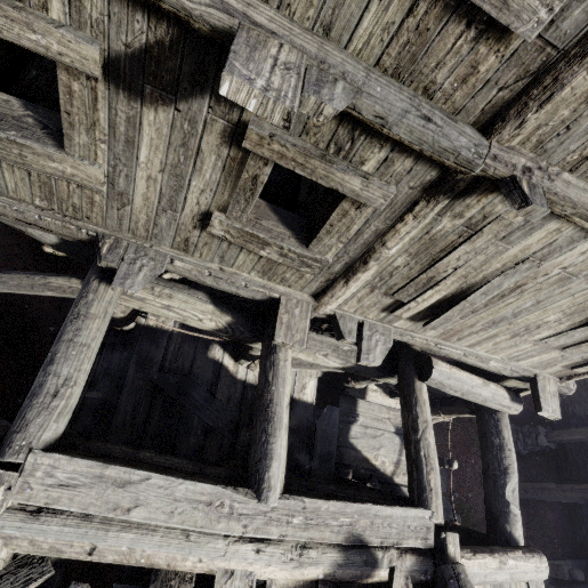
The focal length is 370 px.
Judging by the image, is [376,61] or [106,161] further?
[106,161]

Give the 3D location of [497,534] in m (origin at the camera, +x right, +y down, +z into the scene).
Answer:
(3.21, 3.81, 5.85)

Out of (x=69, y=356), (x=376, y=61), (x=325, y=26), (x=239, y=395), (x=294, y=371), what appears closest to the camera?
(x=325, y=26)

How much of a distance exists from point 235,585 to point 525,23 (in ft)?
15.4

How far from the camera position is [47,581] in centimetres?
296

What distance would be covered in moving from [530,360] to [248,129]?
5.60 m

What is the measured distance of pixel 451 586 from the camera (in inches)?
155

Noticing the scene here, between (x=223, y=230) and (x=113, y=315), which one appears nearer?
(x=223, y=230)

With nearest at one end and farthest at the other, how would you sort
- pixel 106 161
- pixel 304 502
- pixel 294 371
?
1. pixel 106 161
2. pixel 304 502
3. pixel 294 371

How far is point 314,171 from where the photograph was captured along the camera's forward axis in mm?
3031

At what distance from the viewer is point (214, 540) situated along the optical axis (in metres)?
3.35

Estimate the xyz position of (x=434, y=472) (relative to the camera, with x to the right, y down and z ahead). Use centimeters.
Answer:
(179, 227, 470)

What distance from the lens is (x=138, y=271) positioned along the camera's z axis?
408 centimetres

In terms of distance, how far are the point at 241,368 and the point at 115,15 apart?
5.91 metres

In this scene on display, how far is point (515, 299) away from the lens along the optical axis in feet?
14.3

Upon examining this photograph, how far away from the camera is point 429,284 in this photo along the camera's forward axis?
4.22 meters

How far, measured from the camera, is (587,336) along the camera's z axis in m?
4.97

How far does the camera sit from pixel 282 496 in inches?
150

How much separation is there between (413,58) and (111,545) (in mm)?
4316

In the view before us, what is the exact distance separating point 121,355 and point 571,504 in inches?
546

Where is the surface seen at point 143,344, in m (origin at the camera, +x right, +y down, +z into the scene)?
(-2.76, 0.92, 6.66)

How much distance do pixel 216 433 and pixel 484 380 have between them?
4.63 meters

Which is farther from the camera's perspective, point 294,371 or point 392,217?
point 294,371
